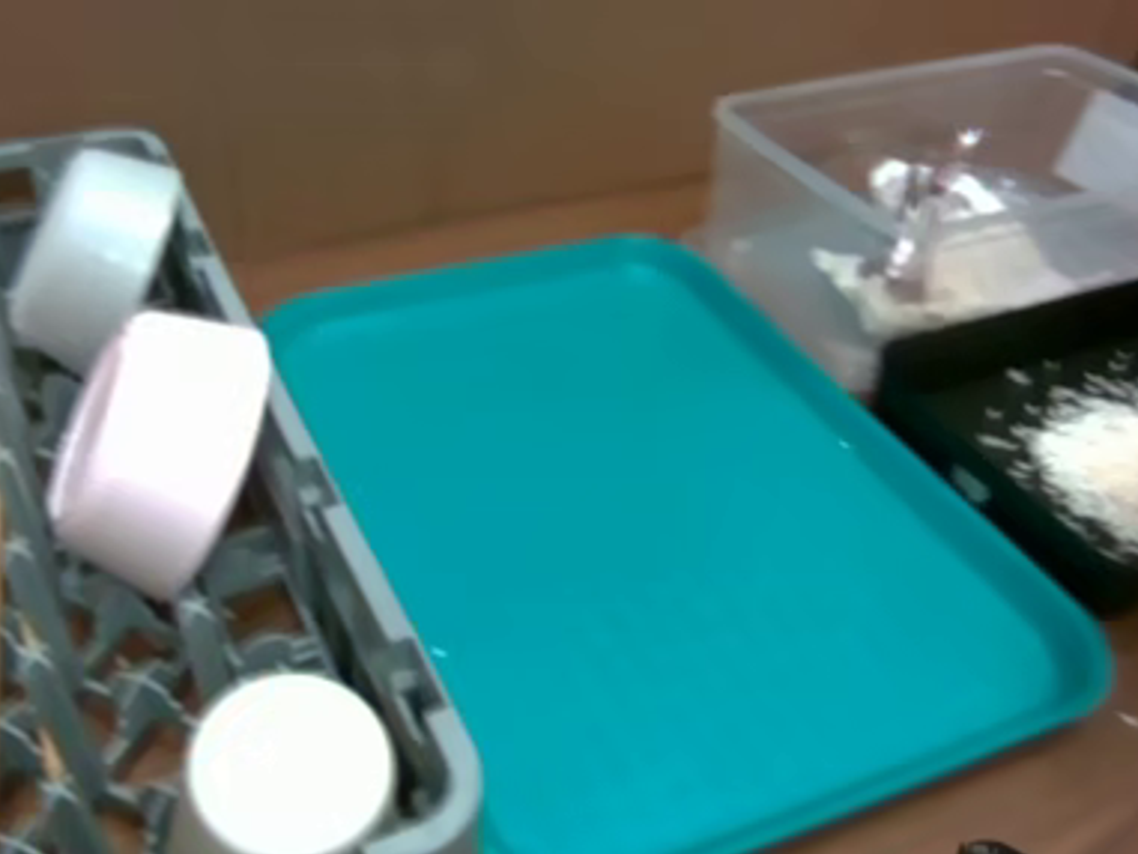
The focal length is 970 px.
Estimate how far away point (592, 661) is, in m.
0.427
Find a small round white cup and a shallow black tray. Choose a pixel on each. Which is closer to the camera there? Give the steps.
Small round white cup: at (112, 213), depth ≈ 44.9 cm
Shallow black tray: at (966, 371), depth ≈ 57.0 cm
Depths: 44.9 < 57.0
Closer: small round white cup
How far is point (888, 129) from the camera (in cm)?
69.0
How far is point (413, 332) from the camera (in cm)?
59.7
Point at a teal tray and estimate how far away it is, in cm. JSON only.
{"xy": [742, 631], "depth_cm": 44.1}
